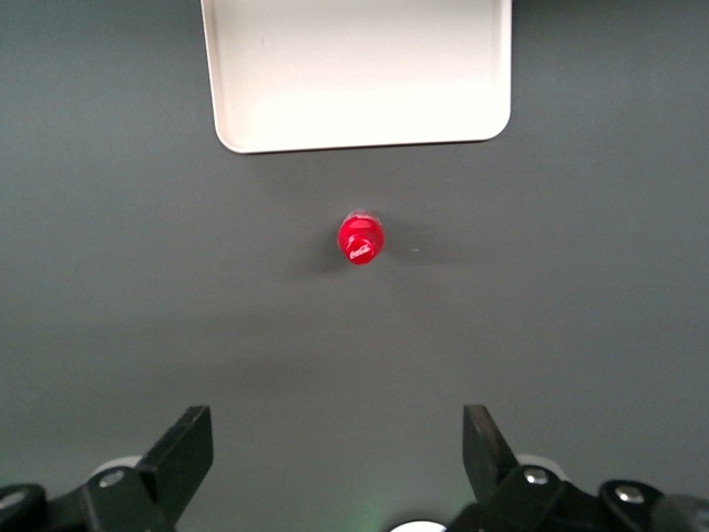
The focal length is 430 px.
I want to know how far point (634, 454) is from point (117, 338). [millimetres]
about 803 millimetres

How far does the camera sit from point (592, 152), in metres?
about 0.563 metres

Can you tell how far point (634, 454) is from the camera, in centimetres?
about 65.6 centimetres

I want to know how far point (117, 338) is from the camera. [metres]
about 0.620 metres

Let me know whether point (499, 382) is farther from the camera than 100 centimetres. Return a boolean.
false

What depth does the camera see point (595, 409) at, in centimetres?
about 64.0 centimetres

